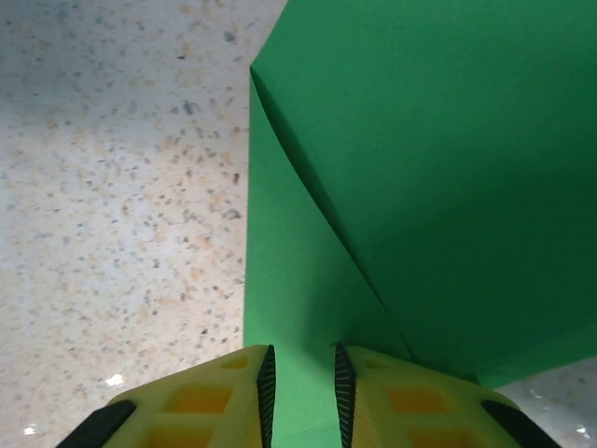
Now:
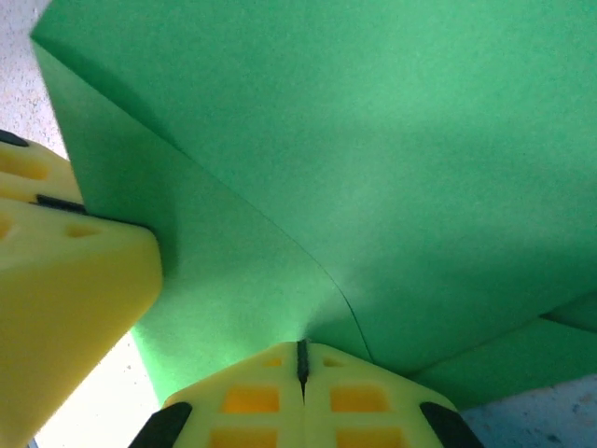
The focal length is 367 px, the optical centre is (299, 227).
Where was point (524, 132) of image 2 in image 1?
out of view
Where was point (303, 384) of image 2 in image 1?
on the gripper
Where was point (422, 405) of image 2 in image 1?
on the gripper
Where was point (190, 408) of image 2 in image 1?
on the gripper
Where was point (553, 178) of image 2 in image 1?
out of view
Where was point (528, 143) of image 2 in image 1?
out of view
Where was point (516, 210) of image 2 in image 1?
out of view
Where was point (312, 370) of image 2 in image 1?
on the gripper
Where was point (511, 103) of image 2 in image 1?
out of view
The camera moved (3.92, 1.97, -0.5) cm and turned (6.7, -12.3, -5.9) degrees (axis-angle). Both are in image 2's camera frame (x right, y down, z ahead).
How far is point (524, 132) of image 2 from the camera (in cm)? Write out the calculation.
Same point in image 1: out of view, so can't triangulate
Depth ~ 5.8 cm
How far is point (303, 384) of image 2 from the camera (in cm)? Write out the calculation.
Same point in image 1: it moves with the camera, so can't triangulate
Depth ~ 7.0 cm
